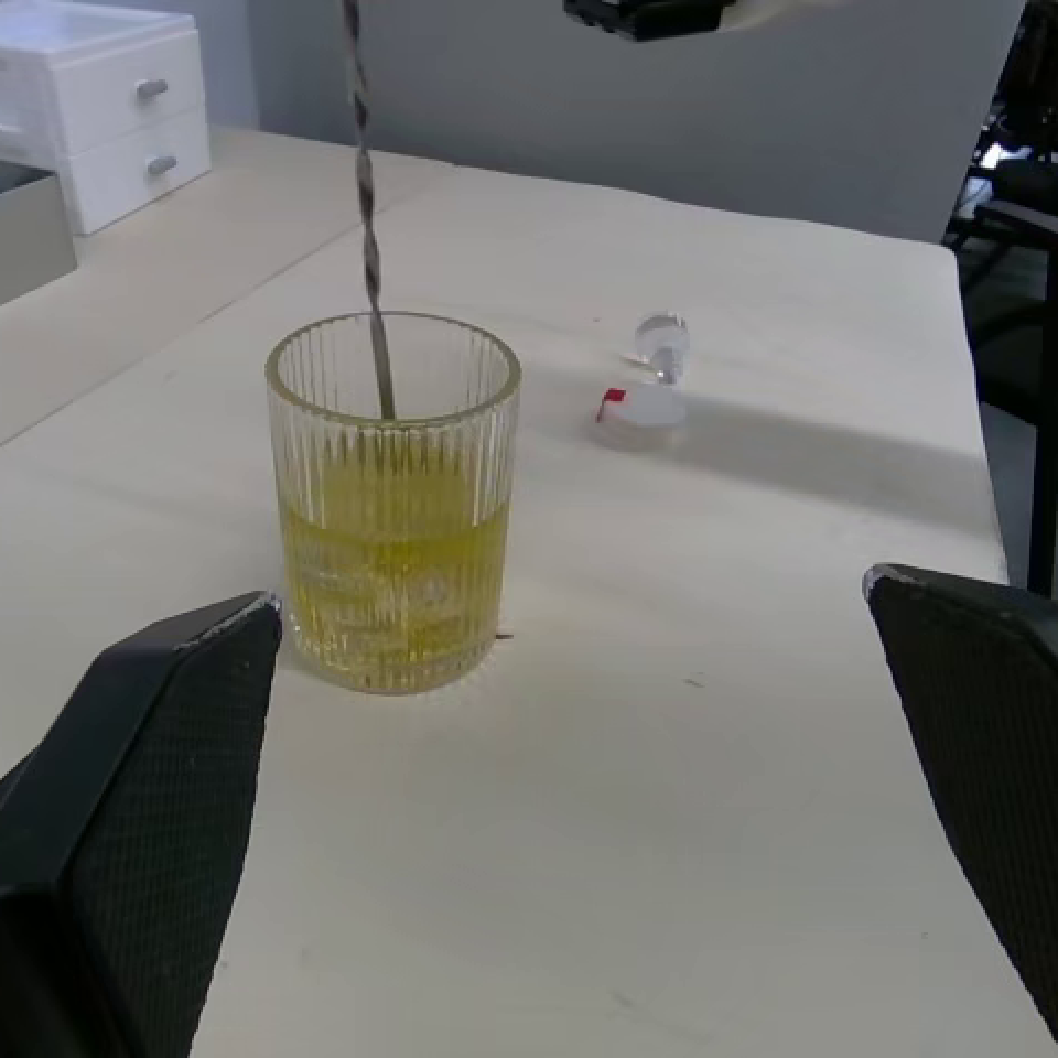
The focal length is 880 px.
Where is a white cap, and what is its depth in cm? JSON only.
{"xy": [640, 417], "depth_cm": 39.3}
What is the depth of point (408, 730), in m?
0.253
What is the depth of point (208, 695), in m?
0.078
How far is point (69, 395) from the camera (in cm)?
39.3
